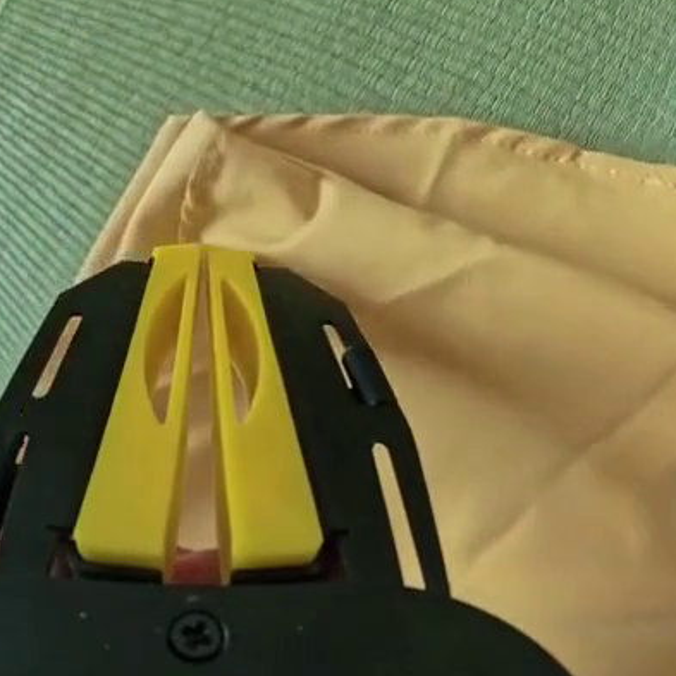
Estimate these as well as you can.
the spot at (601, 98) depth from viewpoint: 22.8 cm
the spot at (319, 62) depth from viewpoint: 26.5 cm
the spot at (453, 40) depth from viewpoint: 24.4 cm
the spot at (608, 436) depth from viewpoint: 23.1 cm
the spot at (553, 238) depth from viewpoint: 23.1 cm
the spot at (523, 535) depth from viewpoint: 24.3 cm
